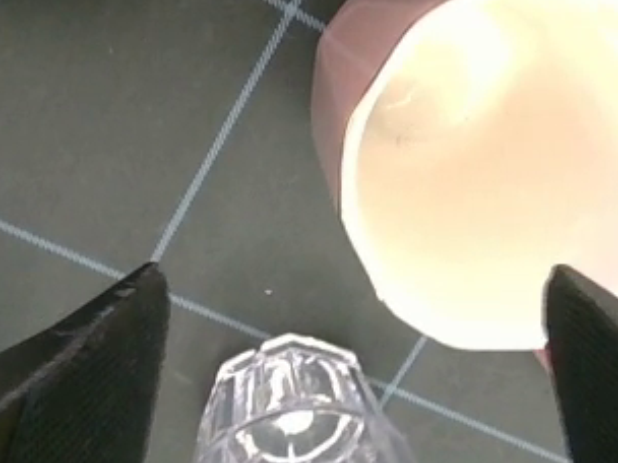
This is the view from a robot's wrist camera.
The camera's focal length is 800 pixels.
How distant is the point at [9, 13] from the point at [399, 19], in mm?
~139 millimeters.
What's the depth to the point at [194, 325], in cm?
~29.3 centimeters.
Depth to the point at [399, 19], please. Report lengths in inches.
~6.5 inches.
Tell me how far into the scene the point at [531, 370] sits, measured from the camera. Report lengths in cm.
~31.6 centimeters.
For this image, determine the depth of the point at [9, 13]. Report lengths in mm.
~247 millimeters.
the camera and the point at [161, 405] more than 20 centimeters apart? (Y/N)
Y.
